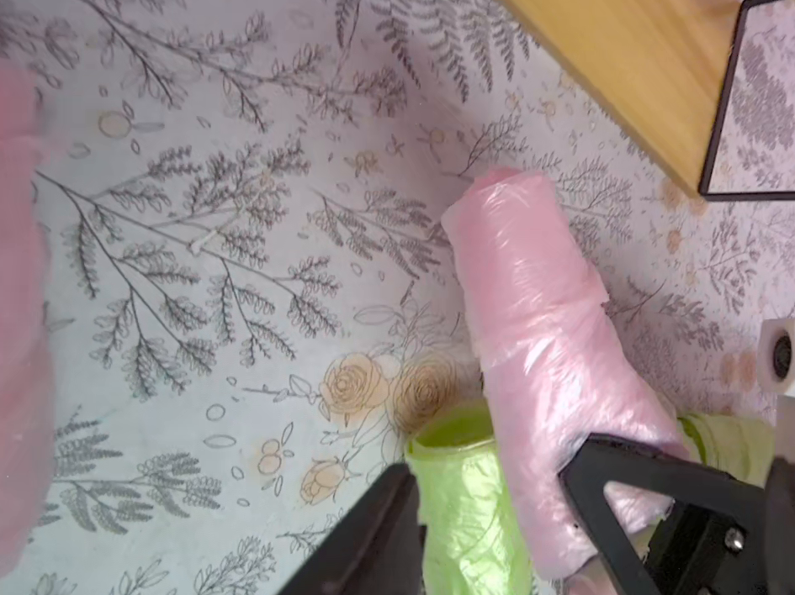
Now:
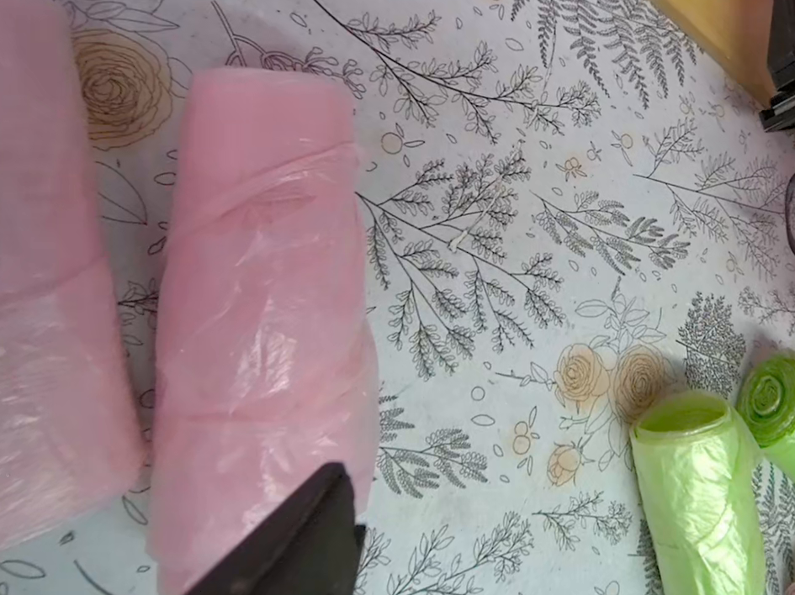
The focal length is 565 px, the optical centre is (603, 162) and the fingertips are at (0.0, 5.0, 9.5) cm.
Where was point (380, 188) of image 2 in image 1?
[93, 178]
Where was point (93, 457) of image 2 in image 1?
out of view
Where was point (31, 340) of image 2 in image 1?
out of view
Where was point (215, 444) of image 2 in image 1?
out of view
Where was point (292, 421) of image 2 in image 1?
out of view
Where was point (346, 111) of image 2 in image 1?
[35, 88]
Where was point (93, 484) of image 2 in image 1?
out of view
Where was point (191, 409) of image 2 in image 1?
out of view
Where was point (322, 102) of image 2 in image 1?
out of view
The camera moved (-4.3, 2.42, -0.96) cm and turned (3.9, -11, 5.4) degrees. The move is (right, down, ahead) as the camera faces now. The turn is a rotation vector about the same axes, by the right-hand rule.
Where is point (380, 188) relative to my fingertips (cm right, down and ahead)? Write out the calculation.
Match in image 1: (93, 178)
Lens distortion: small
Corrected for the turn = (93, 178) rotated by (-3.9, 11, -5.4) degrees = (265, 249)
Parallax in x = 265 - 380 = -115 px
Pixels from centre = 265 - 603 = -338 px
Depth = (focal length × move right - pixels from centre × move ahead) / parallax = (565 × (-4.3) - (-338) × (-0.96)) / (-115) = (-2429.5 - 324.48) / (-115) = -2753.98 / (-115) = 23.9 cm
Right of the camera = (x - centre x) × depth / focal length = (380 - 603) × 23.9 / 565 = -9.4 cm
Down from the camera = (y - centre y) × depth / focal length = (188 - 162) × 23.9 / 565 = 1.1 cm
Offset = (right, down, depth) - fingertips = (-9.4, 1.1, 23.9) - (0.0, 5.0, 9.5) = (-9.4, -3.9, 14.4) cm
Between the fingers? no
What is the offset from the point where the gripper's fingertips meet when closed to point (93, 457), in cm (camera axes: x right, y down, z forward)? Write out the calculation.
Match in image 1: out of view, so can't triangulate
Depth by eye ≈ 14.7 cm
Right of the camera ≈ -13.3 cm
Down from the camera ≈ 7.2 cm
Offset = (right, down, depth) - fingertips = (-13.3, 7.2, 14.7) - (0.0, 5.0, 9.5) = (-13.3, 2.2, 5.2) cm
Between the fingers? no
